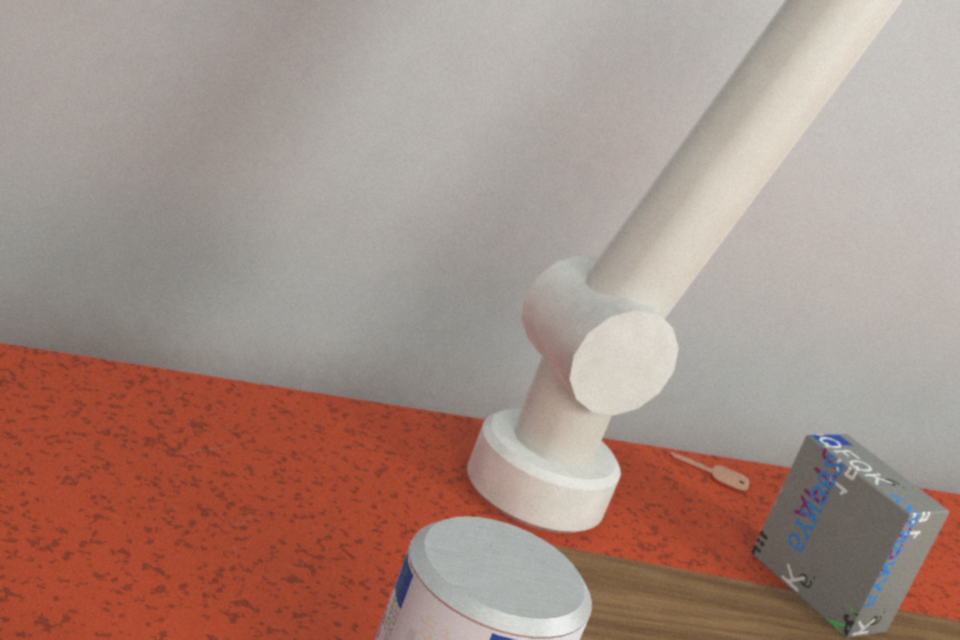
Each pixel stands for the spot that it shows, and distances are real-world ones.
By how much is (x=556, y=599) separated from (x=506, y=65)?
21.02 inches

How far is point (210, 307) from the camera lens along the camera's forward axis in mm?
959

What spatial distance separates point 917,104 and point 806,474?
0.377 m

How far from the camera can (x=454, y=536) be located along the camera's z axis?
49.2 cm

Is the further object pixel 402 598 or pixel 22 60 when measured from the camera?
pixel 22 60

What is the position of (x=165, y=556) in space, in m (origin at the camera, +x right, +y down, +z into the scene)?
(-0.141, 0.106, 0.638)

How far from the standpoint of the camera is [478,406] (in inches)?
41.65

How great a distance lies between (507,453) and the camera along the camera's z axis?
2.521ft

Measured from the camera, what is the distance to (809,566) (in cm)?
79.5

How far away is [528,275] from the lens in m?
1.019

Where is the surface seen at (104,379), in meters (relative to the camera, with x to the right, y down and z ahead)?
(-0.203, 0.032, 0.766)

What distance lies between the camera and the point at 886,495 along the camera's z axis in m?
0.757

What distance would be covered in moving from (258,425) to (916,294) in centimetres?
59.3

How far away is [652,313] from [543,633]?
0.986 ft

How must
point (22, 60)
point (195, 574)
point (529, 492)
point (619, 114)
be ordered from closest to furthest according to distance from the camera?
point (195, 574), point (529, 492), point (22, 60), point (619, 114)

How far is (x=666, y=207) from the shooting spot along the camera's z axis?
735 millimetres
